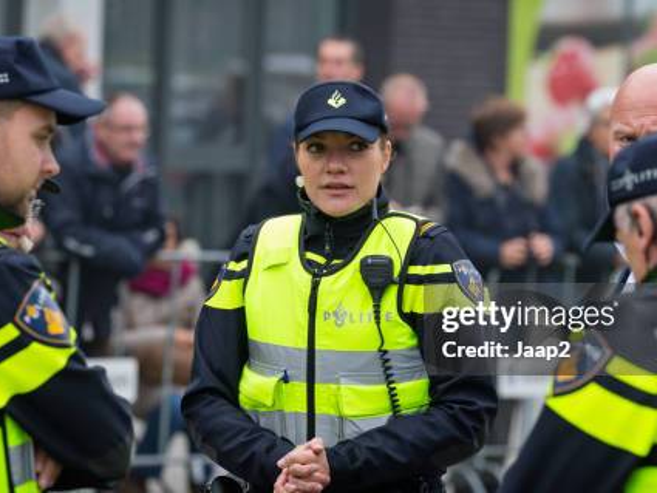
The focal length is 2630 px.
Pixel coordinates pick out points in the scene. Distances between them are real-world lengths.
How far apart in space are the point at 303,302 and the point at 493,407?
0.64 meters

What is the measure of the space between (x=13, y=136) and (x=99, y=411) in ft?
2.33

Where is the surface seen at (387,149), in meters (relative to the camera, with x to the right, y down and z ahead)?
(0.18, -0.29, 7.96)

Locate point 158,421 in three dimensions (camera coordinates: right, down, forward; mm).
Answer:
(-909, 934, 14081)

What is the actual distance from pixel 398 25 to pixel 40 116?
548 inches

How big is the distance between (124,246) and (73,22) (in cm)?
227

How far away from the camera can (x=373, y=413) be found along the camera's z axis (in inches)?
287

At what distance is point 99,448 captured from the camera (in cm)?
629

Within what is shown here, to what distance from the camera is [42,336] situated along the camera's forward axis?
6076 mm

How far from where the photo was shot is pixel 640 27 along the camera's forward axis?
22.7 metres

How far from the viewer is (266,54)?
20.5 metres

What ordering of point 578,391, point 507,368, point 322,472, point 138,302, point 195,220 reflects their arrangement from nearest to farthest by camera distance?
point 578,391, point 322,472, point 507,368, point 138,302, point 195,220

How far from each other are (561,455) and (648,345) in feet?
0.94

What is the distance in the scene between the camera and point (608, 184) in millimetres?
5637

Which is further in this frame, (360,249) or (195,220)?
(195,220)

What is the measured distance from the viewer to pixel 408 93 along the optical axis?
15.6 meters

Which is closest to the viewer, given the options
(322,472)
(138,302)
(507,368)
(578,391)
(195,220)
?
(578,391)

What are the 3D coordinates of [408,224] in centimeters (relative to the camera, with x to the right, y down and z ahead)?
(23, -6, 756)

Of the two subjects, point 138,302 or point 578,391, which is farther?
point 138,302

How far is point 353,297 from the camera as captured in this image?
7303mm

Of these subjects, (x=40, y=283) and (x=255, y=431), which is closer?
(x=40, y=283)

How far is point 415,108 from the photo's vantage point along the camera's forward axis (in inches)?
618

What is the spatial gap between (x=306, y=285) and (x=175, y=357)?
22.5 feet
